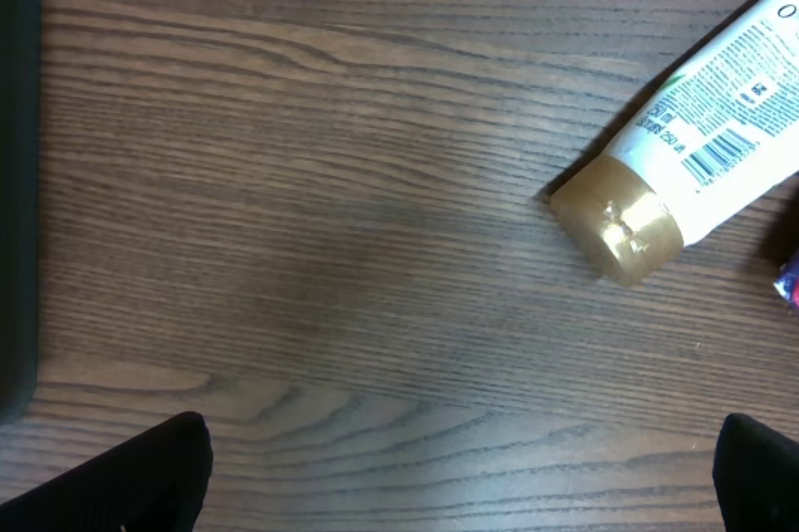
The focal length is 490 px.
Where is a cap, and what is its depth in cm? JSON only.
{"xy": [613, 215], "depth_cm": 17.0}
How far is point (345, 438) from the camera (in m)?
0.237
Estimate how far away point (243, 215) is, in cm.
22.1
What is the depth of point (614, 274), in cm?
18.3
